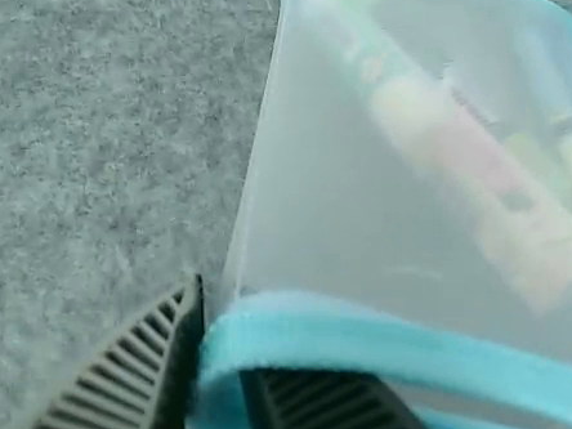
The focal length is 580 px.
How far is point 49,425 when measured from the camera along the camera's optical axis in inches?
2.97

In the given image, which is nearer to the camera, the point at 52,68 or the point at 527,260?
the point at 527,260

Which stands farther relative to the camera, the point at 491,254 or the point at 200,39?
the point at 200,39

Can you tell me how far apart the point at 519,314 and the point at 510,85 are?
81 millimetres

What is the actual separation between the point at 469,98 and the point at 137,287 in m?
0.129

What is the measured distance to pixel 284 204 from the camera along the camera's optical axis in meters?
0.173

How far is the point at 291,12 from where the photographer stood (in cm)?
21.2

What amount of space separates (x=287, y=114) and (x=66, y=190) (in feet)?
0.289

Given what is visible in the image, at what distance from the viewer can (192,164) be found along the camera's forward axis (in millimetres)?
219

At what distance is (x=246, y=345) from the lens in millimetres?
92

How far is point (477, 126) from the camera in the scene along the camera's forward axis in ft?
0.624

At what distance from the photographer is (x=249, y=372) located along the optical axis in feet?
0.303

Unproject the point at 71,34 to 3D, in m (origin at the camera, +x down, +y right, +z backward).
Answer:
(-0.075, -0.089, -0.241)

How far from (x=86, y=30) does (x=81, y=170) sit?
66mm

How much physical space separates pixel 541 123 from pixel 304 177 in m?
0.082

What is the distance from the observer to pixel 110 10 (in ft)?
0.811

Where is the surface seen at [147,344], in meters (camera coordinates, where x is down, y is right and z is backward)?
(0.021, -0.022, -0.093)

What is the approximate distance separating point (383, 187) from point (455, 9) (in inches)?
3.23

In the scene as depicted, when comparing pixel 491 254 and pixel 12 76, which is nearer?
pixel 491 254

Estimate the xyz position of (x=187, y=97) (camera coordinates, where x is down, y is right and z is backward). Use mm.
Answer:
(-47, -39, -231)

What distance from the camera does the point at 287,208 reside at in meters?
0.173
